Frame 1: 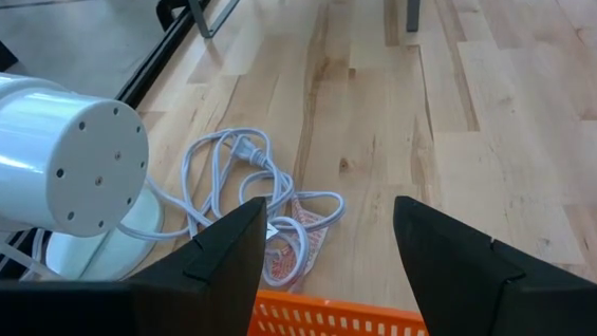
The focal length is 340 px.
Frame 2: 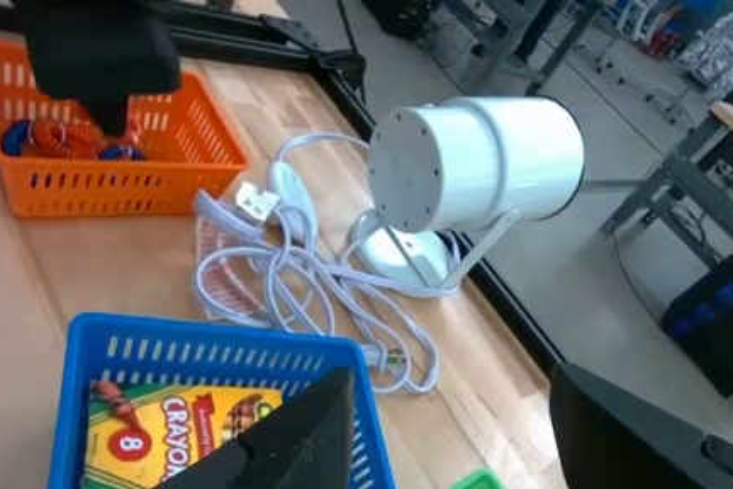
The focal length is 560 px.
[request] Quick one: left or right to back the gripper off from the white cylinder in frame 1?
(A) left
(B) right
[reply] B
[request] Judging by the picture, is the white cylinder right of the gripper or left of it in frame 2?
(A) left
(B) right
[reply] B
